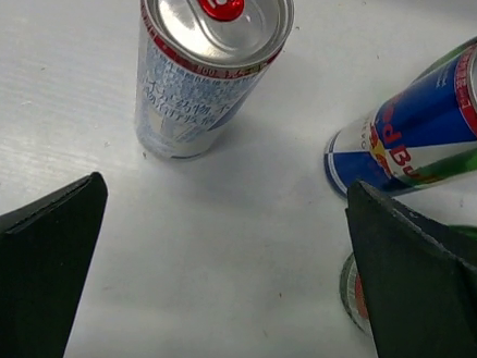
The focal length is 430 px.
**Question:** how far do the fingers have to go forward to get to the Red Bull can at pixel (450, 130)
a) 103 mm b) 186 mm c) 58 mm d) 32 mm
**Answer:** d) 32 mm

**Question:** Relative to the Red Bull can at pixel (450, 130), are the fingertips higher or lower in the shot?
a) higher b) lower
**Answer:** b) lower

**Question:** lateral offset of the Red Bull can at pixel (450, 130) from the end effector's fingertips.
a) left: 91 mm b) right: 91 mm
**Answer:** b) right: 91 mm

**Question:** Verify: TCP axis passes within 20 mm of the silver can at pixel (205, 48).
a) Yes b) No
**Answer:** b) No

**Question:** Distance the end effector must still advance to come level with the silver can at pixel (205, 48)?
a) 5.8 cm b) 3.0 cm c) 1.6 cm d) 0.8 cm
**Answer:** b) 3.0 cm

